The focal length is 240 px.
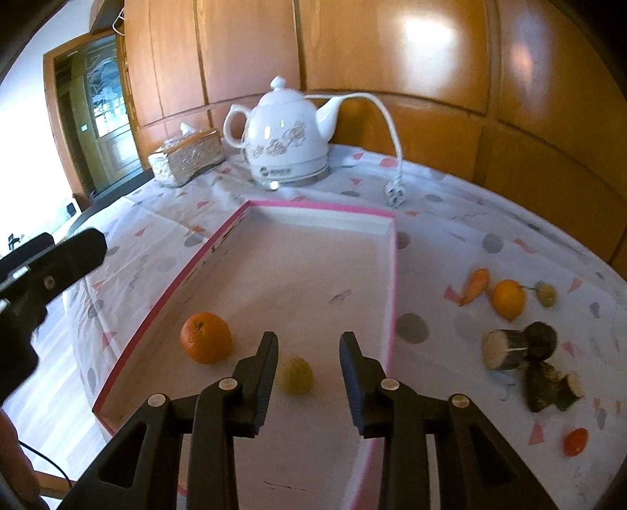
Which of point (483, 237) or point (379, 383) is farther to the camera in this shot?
point (483, 237)

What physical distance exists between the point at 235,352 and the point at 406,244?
0.693ft

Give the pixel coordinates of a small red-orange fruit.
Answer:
(576, 441)

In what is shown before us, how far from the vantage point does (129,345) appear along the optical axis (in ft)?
0.488

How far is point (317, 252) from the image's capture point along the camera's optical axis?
257 mm

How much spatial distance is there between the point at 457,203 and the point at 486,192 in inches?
2.88

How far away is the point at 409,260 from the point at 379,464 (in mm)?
198

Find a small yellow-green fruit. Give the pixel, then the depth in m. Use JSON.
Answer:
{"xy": [295, 375], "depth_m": 0.143}

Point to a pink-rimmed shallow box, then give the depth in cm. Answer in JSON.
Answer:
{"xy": [321, 208], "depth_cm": 28.2}

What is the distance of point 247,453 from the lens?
0.121 meters

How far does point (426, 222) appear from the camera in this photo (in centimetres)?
27.6

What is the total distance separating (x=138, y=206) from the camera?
17.10 inches

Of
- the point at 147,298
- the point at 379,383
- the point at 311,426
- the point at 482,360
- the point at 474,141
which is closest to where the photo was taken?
the point at 379,383

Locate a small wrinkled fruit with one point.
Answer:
[546,293]

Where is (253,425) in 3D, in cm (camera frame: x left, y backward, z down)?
(1.7, -6.5, 4.8)

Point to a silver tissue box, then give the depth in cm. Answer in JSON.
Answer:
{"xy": [188, 157], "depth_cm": 46.7}

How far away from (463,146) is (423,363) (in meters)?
0.381

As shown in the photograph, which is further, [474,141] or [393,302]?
[474,141]

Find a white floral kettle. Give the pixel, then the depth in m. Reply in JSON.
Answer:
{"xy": [288, 135], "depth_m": 0.333}

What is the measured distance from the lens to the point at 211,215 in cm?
34.7

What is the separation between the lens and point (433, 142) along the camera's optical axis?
35.0 cm

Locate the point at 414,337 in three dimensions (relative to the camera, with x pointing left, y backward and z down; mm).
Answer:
(-87, -178, 53)

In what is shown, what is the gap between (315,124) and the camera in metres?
0.340
